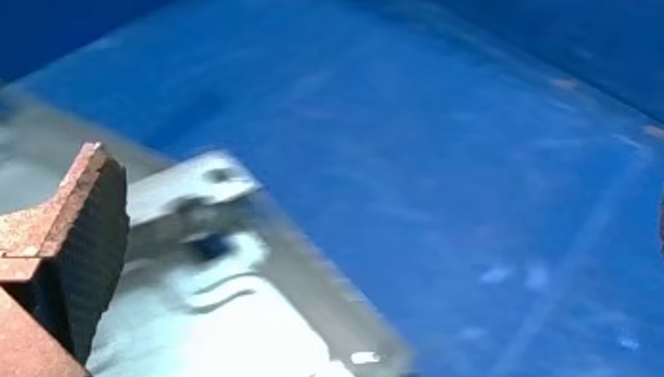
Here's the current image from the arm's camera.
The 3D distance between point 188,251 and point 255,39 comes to 149 mm.
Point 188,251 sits 324 mm from the camera.
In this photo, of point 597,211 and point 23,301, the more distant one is point 597,211.
